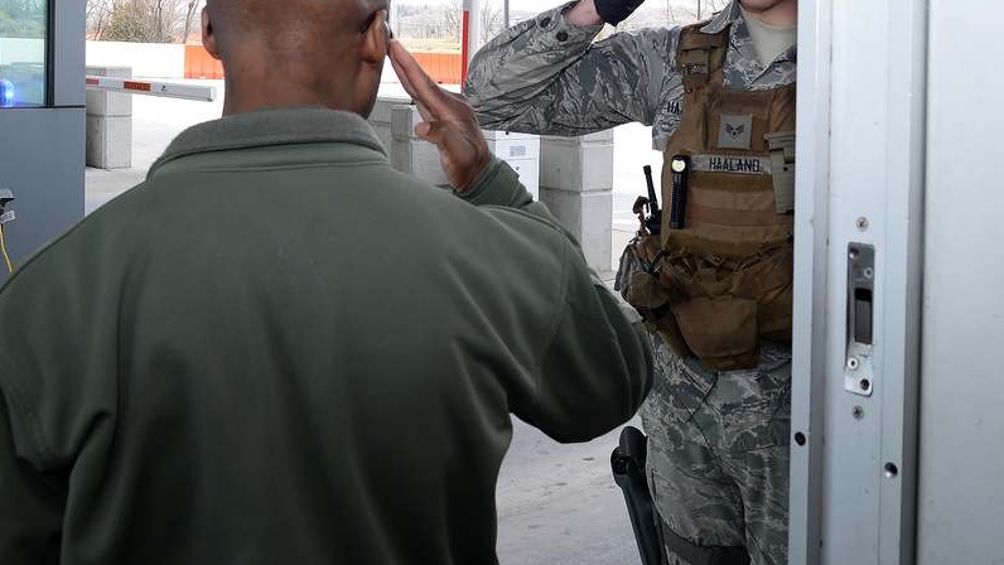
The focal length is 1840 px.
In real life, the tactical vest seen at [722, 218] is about 0.51 m long.
